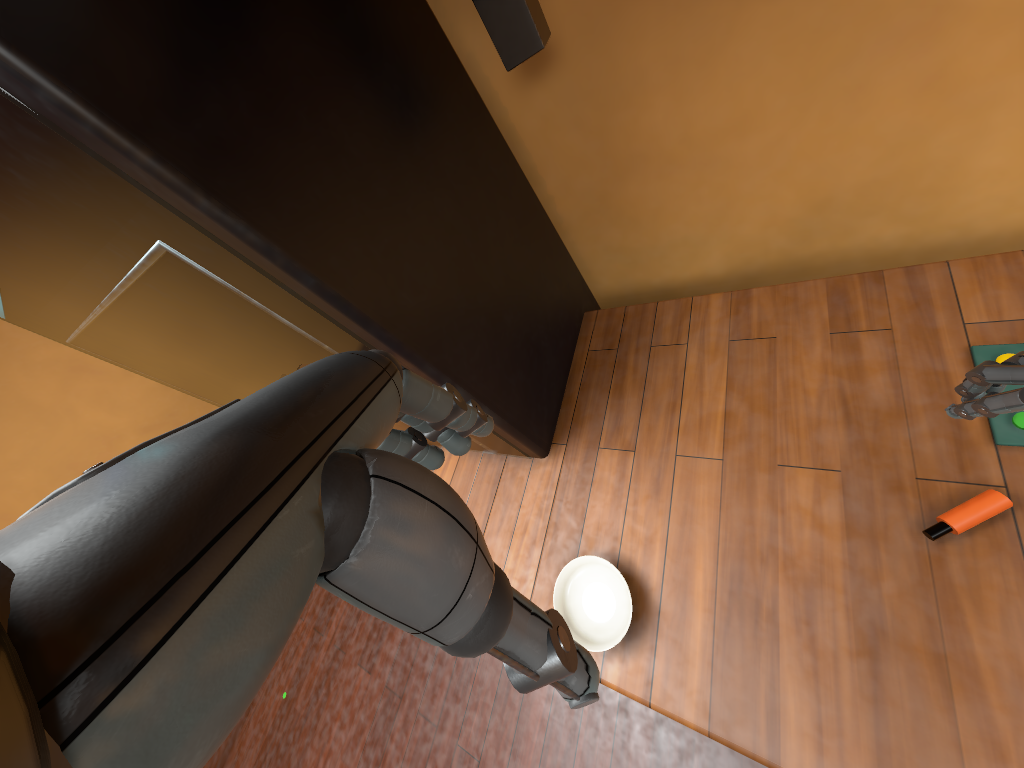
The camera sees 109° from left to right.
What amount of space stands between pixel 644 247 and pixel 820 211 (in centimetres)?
42.0

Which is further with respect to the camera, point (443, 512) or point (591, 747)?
point (591, 747)

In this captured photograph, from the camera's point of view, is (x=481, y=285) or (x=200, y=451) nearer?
(x=200, y=451)

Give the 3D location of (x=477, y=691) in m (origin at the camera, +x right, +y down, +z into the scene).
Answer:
(-0.155, 1.386, 1.643)

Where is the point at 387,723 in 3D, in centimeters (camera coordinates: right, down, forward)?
(-61.2, 166.8, 179.1)

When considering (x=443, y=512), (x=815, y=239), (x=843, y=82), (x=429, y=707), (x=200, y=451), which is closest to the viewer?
(x=200, y=451)

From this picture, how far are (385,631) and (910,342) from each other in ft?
8.154

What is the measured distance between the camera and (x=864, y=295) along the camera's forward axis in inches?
29.83

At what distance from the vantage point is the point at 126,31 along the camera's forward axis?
351 millimetres

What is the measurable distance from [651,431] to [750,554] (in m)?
0.299

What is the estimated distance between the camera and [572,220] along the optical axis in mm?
1120

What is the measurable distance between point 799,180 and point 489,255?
745mm

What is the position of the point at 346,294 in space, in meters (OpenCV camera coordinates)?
(-0.239, -0.129, 0.526)

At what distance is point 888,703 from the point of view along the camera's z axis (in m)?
0.496

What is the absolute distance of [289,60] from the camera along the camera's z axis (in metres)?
0.469

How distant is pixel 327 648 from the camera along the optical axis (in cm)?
221.5

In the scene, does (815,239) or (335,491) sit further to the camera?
(815,239)

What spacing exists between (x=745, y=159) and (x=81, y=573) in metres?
1.128

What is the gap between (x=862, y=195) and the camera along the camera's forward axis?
83.8cm

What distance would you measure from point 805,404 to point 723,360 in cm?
18.3

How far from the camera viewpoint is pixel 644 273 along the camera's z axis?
4.024ft

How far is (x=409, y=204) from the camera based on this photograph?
2.028 feet

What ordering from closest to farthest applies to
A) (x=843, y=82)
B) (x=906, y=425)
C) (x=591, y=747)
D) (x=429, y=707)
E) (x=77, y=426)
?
(x=906, y=425) → (x=843, y=82) → (x=591, y=747) → (x=429, y=707) → (x=77, y=426)
